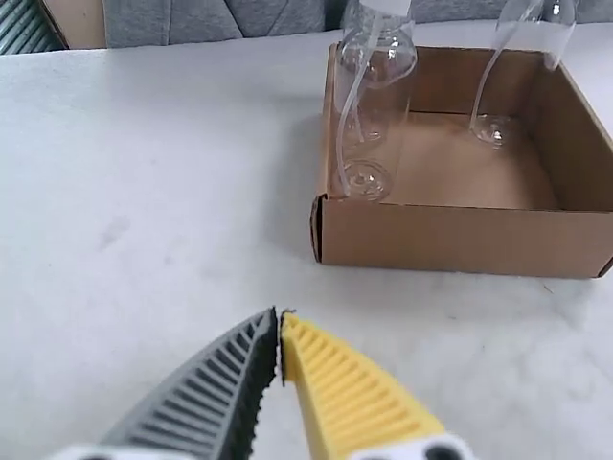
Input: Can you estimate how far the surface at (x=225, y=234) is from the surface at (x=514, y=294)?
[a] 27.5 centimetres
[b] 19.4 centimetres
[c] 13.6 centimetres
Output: [b]
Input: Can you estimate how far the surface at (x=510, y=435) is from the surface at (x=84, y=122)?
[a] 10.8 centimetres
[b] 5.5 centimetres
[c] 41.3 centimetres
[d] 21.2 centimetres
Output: [c]
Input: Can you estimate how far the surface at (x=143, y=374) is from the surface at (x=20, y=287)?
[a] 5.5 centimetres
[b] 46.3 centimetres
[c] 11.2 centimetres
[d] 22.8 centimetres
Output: [c]
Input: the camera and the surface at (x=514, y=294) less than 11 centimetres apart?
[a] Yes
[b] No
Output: [b]
